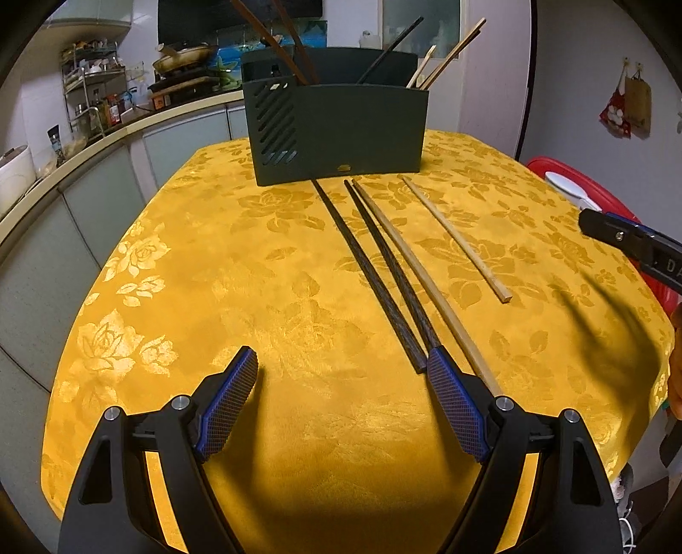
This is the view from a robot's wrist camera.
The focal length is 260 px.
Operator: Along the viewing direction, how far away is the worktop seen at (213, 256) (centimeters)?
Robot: 19.5
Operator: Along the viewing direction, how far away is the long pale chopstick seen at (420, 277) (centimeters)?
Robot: 17.1
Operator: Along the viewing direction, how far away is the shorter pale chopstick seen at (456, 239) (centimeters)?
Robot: 20.5
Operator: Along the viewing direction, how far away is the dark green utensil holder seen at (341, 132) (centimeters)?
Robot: 25.9
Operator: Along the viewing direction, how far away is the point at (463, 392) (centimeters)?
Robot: 7.9
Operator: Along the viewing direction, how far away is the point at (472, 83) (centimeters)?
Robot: 58.1
